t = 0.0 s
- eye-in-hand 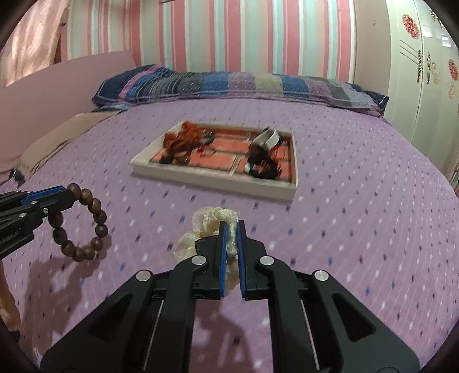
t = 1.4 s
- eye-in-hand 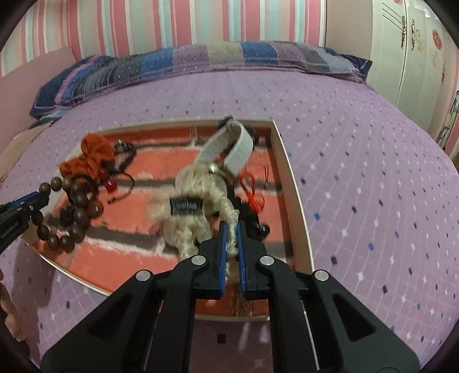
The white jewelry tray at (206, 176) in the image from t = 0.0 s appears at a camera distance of 29.9 centimetres.
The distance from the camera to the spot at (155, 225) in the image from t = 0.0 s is 24.5 centimetres.
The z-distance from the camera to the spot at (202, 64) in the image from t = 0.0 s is 140.8 centimetres.
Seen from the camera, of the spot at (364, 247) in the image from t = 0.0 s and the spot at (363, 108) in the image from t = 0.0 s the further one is the spot at (363, 108) in the image from t = 0.0 s.
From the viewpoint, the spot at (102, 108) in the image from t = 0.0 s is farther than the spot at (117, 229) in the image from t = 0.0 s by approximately 70.5 centimetres.
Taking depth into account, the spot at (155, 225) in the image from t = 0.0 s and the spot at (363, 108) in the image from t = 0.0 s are 130.9 centimetres apart.
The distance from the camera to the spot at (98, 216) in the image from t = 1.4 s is 16.5 centimetres.
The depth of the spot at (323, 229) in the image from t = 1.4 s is 15.5 centimetres.
